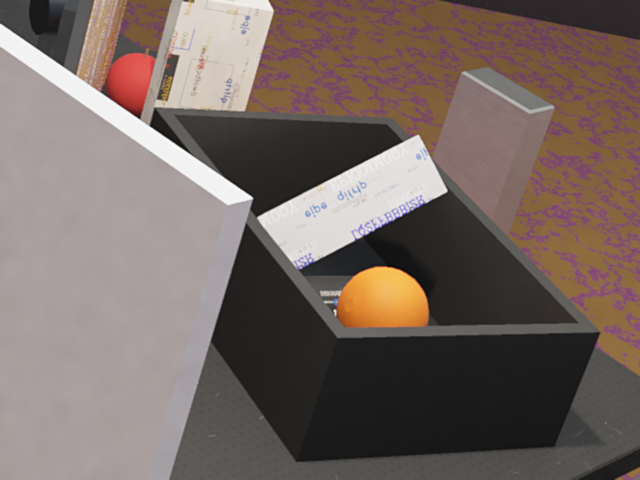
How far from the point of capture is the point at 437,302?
1.841m

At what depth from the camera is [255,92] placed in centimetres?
448.3

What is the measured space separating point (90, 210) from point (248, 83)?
88.5 centimetres

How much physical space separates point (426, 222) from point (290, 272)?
29.4cm

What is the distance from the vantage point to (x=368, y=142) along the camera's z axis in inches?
75.59

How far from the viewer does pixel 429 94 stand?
476.9 centimetres

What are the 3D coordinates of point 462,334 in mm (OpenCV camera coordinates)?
(115, 76, 1584)

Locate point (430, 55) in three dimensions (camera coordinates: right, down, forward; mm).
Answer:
(281, -470, 5004)

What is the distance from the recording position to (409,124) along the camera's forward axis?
4571 millimetres

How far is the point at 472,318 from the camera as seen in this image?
179.2cm

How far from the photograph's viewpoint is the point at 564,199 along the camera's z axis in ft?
14.574

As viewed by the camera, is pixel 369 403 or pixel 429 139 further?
pixel 429 139

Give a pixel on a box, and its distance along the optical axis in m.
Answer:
[354, 203], 1.721 m

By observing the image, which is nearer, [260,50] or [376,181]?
[376,181]

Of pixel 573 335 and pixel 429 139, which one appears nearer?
pixel 573 335

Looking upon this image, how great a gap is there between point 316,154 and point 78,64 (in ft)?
2.144

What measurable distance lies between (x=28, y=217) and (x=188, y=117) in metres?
0.649

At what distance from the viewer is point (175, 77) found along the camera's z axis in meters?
1.980
